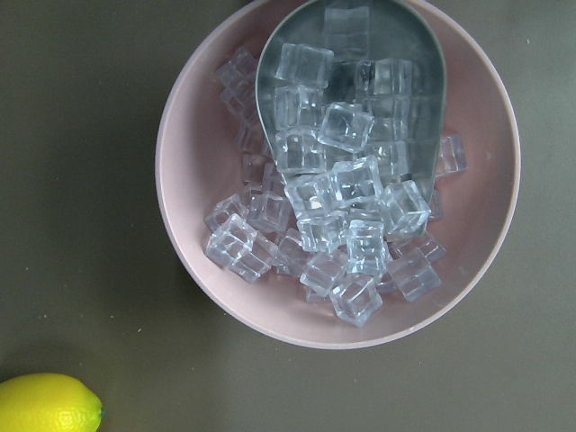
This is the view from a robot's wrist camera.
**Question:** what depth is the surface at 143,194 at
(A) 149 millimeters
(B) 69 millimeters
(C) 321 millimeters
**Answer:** C

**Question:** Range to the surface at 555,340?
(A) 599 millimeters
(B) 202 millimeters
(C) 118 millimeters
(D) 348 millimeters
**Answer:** D

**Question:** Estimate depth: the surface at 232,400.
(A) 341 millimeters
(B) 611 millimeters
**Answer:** A

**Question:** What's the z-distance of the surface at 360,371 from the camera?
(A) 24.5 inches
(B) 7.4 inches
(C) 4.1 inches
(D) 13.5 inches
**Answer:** D

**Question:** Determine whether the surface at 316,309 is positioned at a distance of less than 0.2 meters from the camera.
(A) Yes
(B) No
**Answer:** B

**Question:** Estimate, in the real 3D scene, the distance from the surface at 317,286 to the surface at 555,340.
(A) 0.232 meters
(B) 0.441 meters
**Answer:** A

